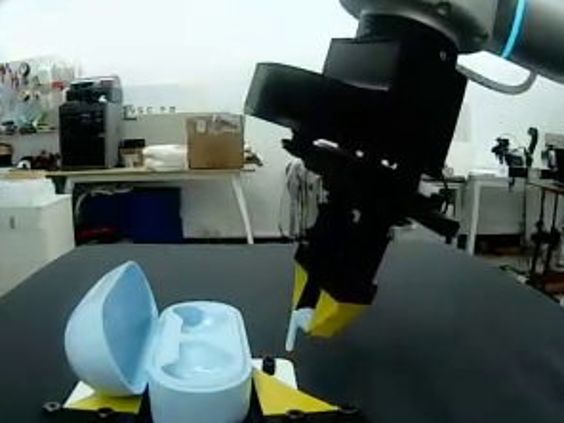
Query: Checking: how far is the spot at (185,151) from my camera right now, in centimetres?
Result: 248.0
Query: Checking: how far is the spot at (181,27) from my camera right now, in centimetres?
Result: 285.6
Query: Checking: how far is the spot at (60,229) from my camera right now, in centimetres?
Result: 204.2
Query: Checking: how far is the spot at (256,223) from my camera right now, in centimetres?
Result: 313.9
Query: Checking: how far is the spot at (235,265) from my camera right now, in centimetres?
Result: 56.4
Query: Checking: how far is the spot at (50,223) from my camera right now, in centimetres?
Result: 192.1
